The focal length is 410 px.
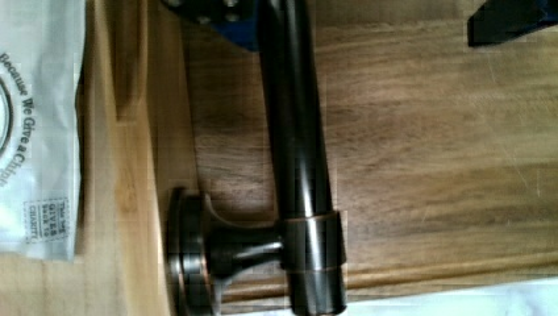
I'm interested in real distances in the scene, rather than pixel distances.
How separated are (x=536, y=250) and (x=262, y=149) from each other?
0.546 ft

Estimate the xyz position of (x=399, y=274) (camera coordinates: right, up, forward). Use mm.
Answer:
(63, -66, 224)

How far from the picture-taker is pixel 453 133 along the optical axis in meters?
0.23

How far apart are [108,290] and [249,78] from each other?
0.444 ft

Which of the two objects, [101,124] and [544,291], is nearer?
[101,124]

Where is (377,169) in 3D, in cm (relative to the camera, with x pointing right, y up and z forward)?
(5.1, -0.9, 22.6)

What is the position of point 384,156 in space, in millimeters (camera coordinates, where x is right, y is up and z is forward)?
(56, -1, 227)

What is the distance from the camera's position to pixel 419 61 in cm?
23.1

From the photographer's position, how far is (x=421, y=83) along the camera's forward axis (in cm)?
23.0

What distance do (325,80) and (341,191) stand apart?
62 mm

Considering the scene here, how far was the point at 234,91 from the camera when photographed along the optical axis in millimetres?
224

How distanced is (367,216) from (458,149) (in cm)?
6.4

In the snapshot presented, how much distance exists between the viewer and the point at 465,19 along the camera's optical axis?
234mm

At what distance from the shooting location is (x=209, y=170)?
221 millimetres

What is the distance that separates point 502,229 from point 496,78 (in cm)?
8.6

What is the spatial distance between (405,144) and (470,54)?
0.210ft

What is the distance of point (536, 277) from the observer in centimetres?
23.3

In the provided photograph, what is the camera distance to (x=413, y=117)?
0.751 ft

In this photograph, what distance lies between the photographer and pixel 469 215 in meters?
0.23
